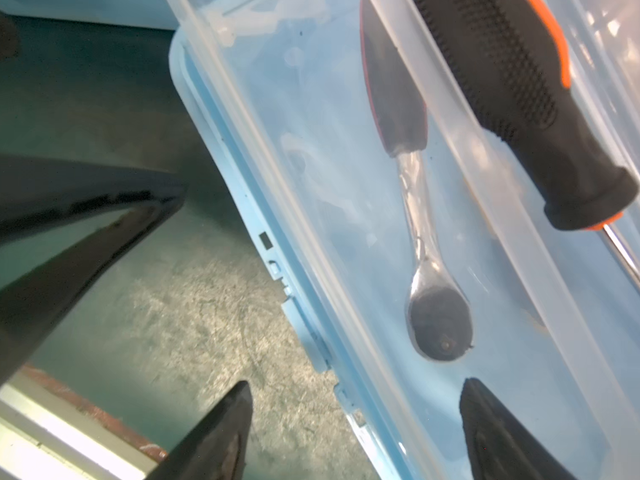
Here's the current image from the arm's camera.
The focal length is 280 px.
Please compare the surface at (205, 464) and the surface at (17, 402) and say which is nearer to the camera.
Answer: the surface at (205, 464)
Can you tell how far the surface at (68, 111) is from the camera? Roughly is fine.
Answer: 20 centimeters
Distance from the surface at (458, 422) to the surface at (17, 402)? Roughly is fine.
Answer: 27 centimeters
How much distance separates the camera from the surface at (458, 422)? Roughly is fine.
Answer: 15 centimeters
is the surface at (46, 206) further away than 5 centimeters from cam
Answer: yes
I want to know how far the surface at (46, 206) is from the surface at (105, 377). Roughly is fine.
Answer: 17 centimeters
